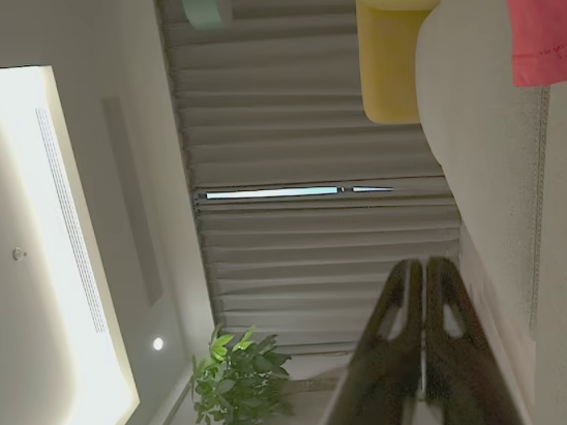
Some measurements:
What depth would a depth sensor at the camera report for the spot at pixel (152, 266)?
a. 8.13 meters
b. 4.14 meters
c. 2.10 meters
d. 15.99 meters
b
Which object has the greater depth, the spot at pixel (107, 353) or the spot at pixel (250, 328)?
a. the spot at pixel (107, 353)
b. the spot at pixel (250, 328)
b
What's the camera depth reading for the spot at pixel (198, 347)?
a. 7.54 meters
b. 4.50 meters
b
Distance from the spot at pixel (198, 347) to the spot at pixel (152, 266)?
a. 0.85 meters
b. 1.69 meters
a
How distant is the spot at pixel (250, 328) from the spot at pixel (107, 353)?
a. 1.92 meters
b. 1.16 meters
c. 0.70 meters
b
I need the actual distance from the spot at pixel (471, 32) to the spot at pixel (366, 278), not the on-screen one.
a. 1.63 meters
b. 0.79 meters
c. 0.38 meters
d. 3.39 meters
d
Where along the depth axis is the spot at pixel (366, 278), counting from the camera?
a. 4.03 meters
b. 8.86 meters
a
